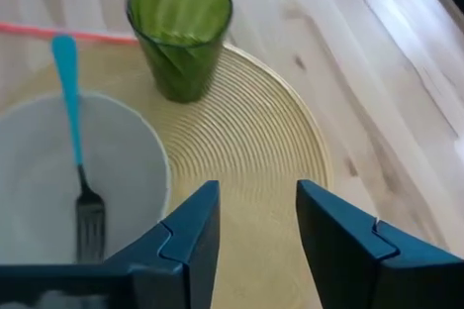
Q: how far are the fingertips from the fork at pixel x=90, y=207?
Options: 9.7 in | 16.3 in
9.7 in
What's the approach distance from the fingertips to the bowl at pixel x=19, y=180?
Options: 3.5 in | 1.7 in | 14.2 in | 7.0 in
7.0 in
can u tell if the bowl at pixel x=19, y=180 is left or right of gripper
Options: right | left
left
